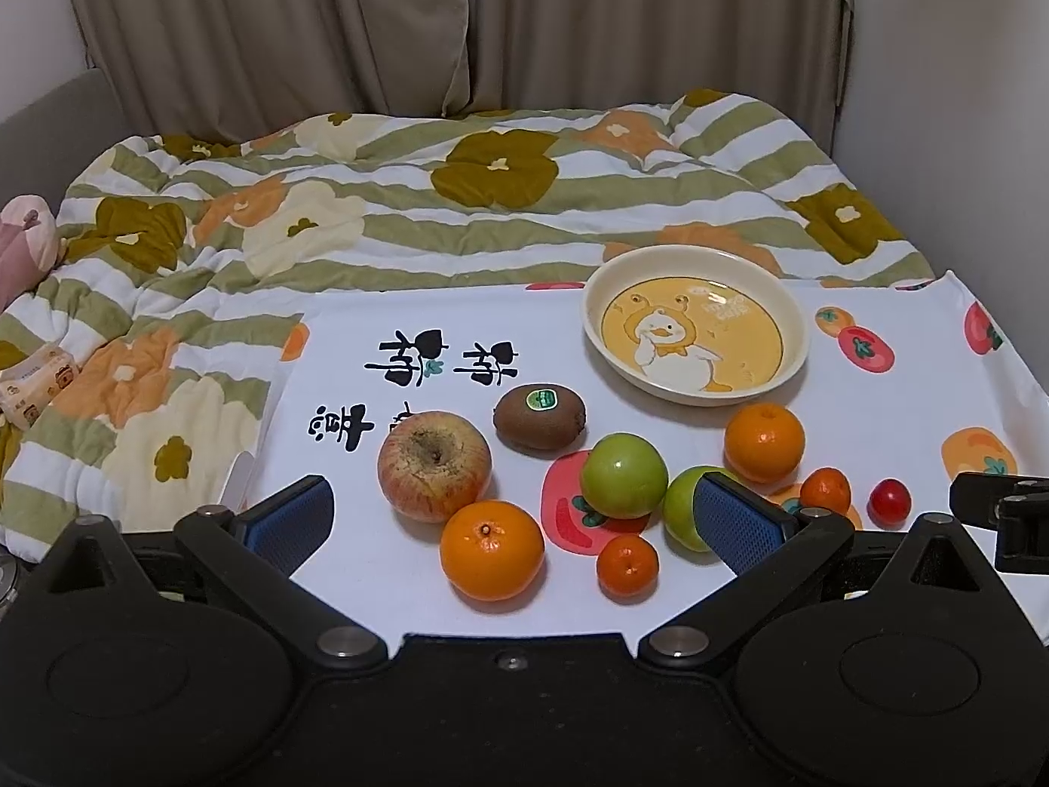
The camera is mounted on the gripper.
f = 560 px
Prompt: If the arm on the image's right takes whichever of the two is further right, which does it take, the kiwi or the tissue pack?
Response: The kiwi

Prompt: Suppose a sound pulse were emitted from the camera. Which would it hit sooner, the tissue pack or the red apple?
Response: The red apple

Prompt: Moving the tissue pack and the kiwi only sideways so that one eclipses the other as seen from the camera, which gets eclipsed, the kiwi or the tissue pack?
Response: The tissue pack

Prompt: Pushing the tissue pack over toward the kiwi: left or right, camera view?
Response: Right

